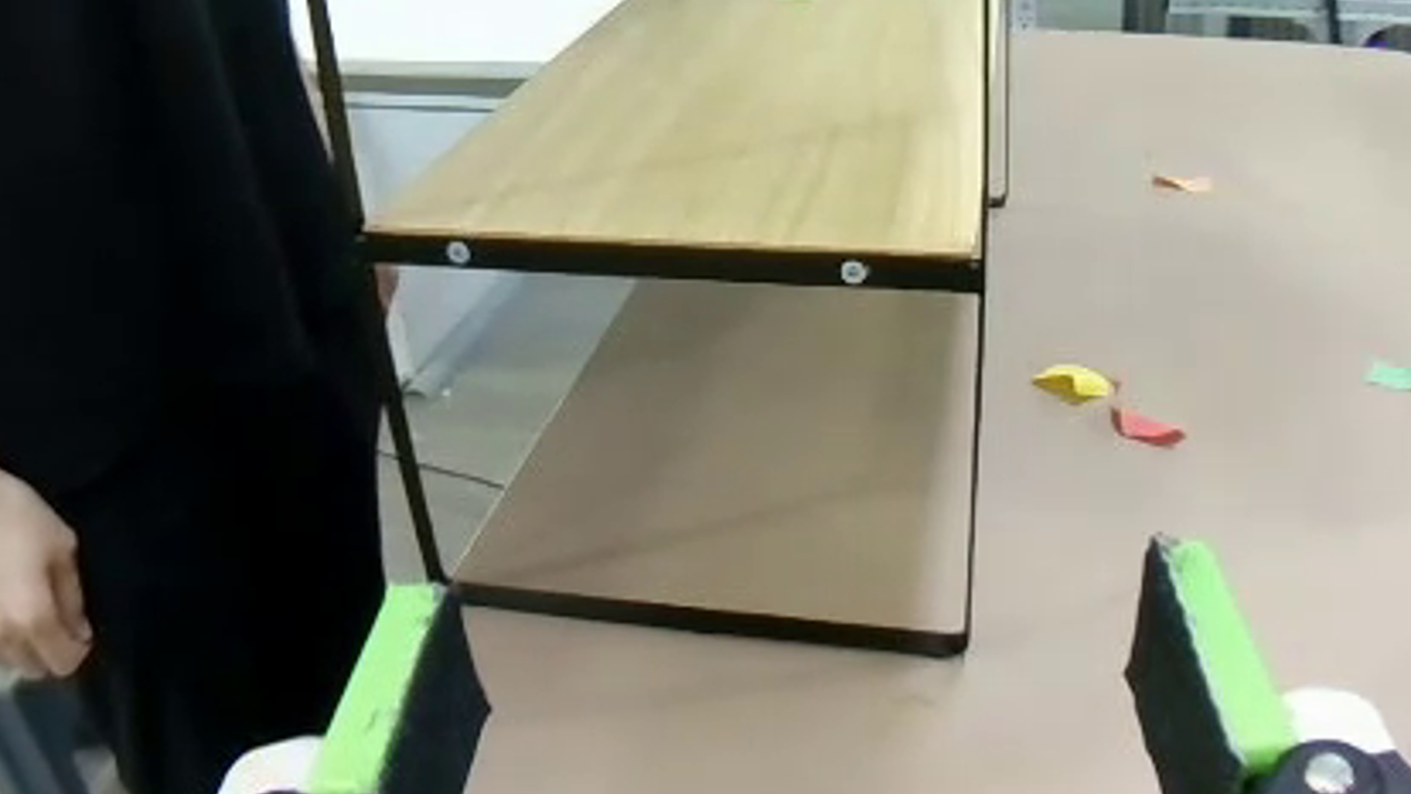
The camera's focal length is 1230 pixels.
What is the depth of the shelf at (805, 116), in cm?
48.6
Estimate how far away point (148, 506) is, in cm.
62.5
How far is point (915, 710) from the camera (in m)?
0.40
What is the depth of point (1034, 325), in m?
0.62
